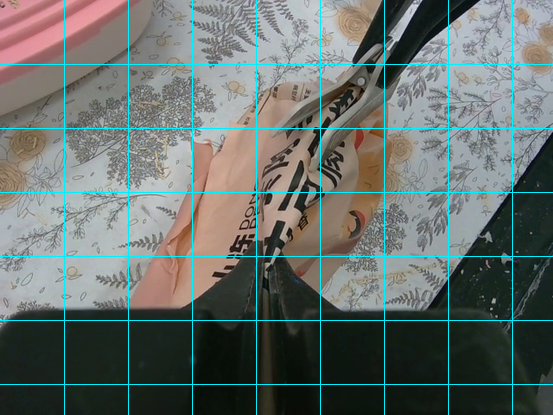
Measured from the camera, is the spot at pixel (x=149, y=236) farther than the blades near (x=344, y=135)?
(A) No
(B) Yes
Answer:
(B) Yes
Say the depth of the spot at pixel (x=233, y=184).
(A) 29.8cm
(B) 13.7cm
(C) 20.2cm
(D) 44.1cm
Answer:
(C) 20.2cm
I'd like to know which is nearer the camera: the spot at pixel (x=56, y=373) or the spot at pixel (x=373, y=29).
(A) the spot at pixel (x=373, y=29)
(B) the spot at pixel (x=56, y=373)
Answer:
(B) the spot at pixel (x=56, y=373)
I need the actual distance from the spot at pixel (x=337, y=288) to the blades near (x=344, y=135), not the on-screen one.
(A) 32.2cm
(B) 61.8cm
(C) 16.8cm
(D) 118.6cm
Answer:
(C) 16.8cm
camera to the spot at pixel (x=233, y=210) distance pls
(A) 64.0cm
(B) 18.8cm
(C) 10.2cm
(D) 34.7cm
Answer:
(B) 18.8cm
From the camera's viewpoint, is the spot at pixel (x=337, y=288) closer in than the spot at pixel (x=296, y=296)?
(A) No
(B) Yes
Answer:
(A) No
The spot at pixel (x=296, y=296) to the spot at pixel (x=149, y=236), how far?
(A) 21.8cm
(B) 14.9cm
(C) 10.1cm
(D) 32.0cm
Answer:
(A) 21.8cm
